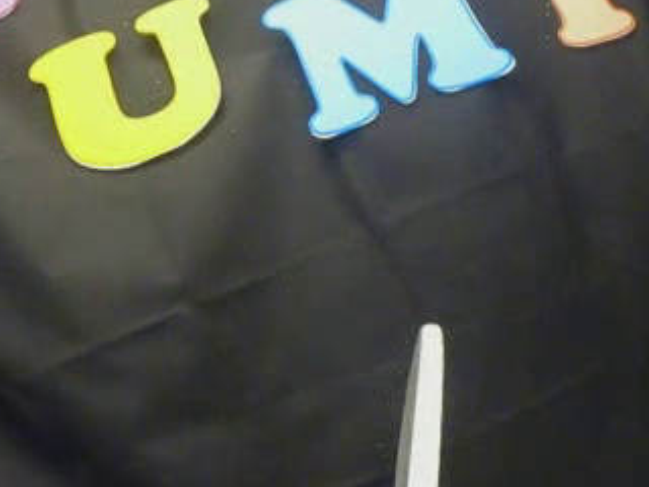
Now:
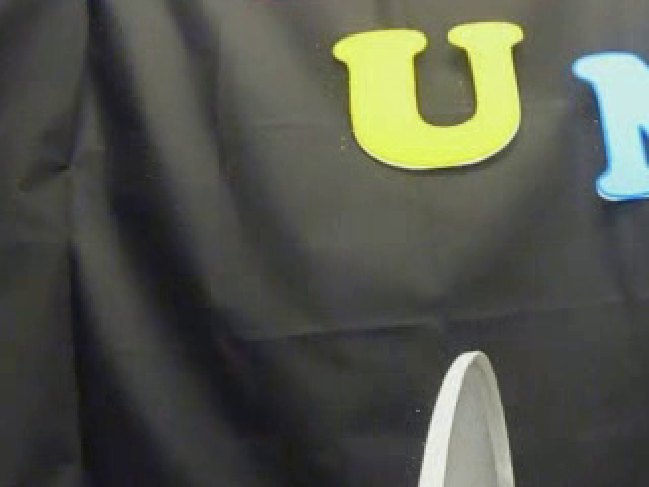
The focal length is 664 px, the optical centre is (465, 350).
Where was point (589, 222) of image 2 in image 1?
[311, 166]
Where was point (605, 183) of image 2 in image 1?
[318, 123]
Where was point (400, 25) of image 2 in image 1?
[88, 29]
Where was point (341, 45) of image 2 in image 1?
[36, 67]
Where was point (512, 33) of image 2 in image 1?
[197, 4]
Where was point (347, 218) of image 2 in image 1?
[78, 233]
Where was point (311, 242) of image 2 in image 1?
[52, 265]
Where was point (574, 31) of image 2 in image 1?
out of view
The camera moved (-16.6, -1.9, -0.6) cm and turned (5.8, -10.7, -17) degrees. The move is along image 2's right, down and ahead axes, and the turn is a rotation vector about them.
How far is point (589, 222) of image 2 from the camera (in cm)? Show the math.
Match in image 1: (311, 166)
Lens distortion: too large to triangulate
Depth ≈ 102.6 cm
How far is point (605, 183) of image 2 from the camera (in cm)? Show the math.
Match in image 1: (318, 123)
Lens distortion: too large to triangulate
Depth ≈ 102.3 cm
